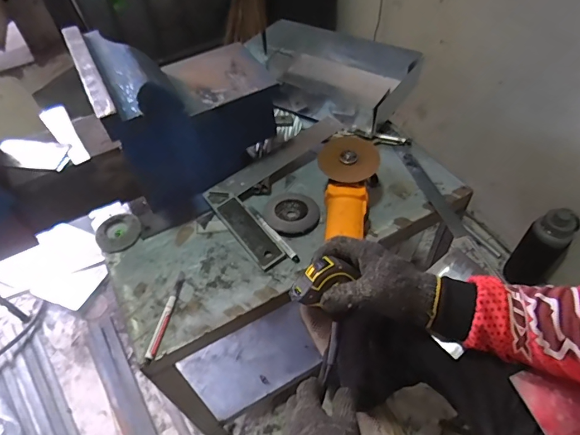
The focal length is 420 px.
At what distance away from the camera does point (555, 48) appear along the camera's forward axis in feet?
3.028

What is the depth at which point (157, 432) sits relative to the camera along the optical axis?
1.018 metres

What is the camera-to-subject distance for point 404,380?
648 mm

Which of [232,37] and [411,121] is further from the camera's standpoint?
[232,37]

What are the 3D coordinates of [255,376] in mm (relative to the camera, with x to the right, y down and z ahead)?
(-79, 360, 939)

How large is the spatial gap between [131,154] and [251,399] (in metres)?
0.595

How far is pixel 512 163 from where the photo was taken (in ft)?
3.646

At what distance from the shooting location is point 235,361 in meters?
0.960

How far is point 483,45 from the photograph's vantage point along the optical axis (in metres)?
1.138

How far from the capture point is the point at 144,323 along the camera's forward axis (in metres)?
0.614

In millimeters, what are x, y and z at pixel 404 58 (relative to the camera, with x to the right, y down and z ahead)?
(249, -347, 906)

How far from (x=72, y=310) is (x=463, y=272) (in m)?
1.130

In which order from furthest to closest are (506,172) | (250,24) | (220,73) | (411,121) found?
(250,24) > (411,121) > (506,172) > (220,73)

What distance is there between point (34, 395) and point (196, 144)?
2.889 feet

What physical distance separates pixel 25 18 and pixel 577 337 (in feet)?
5.486

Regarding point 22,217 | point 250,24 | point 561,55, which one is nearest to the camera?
point 22,217

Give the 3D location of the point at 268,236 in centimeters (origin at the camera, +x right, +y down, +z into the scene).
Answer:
(-3.5, 3.2, 68.0)

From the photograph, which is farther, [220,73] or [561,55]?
[561,55]

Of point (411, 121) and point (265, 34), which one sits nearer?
point (265, 34)

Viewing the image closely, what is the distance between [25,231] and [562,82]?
1.096 meters

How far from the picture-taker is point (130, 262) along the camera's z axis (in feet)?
2.220

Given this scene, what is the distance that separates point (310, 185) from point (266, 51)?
453mm

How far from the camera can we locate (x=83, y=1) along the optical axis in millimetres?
1438
